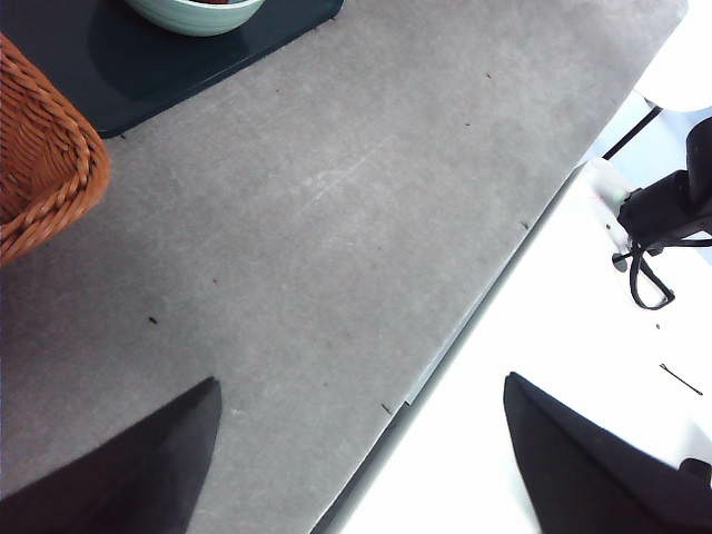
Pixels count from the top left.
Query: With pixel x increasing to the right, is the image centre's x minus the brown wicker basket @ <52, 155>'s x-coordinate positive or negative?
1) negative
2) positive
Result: 2) positive
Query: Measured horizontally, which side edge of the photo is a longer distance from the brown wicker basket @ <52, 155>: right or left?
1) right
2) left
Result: 1) right
